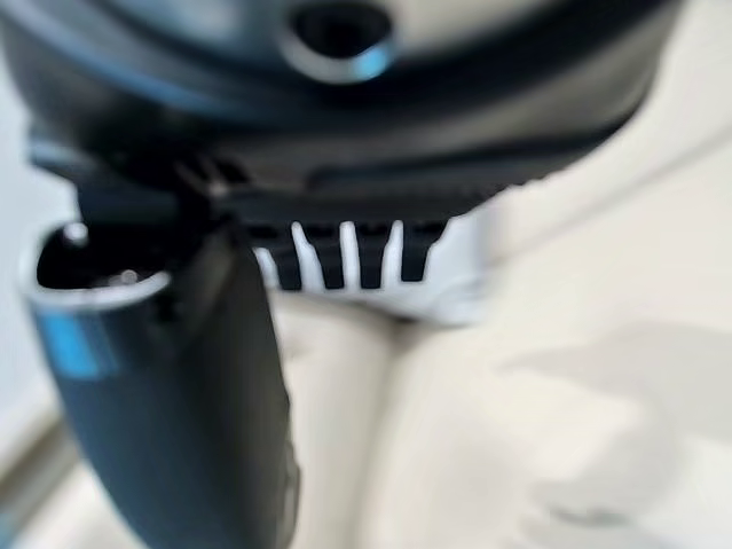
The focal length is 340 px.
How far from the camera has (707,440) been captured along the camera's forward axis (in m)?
0.218

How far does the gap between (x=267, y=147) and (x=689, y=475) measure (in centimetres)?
31.2

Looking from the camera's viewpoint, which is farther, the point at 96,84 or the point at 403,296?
the point at 403,296

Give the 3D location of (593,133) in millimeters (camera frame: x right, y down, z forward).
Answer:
(40, -25, 61)

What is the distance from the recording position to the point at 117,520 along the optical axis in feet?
1.169

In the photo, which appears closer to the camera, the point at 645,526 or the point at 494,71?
the point at 494,71

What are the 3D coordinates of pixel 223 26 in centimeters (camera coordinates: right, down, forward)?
(-1.8, -3.1, 4.4)

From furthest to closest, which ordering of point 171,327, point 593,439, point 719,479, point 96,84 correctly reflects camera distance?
point 593,439
point 719,479
point 171,327
point 96,84

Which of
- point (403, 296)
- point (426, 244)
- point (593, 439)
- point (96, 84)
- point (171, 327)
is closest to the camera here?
point (96, 84)

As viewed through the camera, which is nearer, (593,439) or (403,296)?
(593,439)

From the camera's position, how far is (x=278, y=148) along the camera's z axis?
54 mm

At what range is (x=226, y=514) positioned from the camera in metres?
0.086

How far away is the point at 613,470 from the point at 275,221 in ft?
1.003

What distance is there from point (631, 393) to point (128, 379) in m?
0.340

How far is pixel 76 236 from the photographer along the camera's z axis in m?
0.061

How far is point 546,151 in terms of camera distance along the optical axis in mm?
64

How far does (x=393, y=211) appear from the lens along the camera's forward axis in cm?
7.8

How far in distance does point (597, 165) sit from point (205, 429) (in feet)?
1.924

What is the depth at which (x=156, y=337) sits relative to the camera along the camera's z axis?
0.061 metres

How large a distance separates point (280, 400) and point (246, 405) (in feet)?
0.064

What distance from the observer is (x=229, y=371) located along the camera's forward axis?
0.078 metres

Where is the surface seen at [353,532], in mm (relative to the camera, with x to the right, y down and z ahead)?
(-15, 308, 400)

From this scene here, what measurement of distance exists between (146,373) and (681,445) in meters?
0.319
